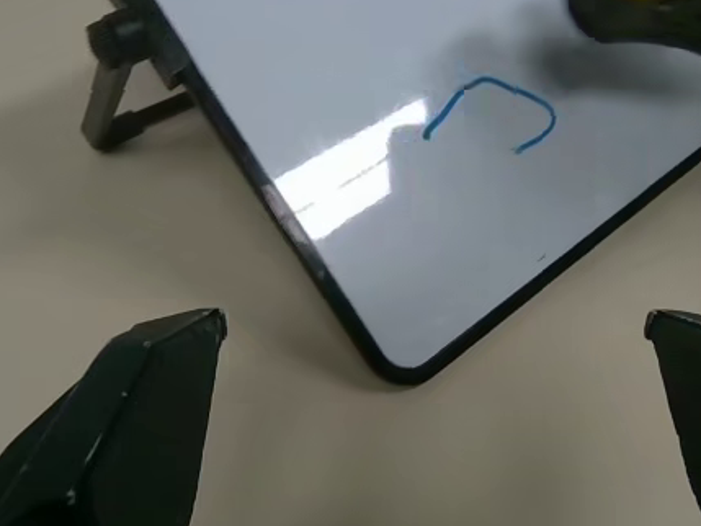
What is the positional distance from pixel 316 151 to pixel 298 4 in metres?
0.05

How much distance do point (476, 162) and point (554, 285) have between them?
5.1 centimetres

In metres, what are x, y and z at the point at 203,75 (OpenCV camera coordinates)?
(-0.041, -0.052, 0.184)

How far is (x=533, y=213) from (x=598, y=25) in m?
0.06

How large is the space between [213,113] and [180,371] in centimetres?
11.4

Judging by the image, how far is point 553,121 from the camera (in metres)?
0.22

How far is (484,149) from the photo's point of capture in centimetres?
20.7

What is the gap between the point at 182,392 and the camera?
8.4 cm

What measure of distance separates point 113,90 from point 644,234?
19.1cm

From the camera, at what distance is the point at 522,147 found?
0.695ft

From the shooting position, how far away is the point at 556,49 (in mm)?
226

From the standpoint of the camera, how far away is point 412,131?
0.658 ft

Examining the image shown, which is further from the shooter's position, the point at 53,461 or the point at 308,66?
the point at 308,66

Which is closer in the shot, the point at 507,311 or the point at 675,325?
the point at 675,325

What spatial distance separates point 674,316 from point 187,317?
0.07 m

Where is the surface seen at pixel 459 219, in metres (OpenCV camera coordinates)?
(0.034, -0.013, 0.199)

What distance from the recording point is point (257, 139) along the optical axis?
0.18 metres

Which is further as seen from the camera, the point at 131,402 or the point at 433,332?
the point at 433,332

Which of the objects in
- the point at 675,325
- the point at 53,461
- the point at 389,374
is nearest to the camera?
the point at 53,461

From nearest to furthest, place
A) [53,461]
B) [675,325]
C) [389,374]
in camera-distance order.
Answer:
[53,461] → [675,325] → [389,374]

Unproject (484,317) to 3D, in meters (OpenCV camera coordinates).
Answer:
(0.040, 0.017, 0.193)

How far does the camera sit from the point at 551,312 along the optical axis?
21.1 centimetres

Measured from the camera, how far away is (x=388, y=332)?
0.18m
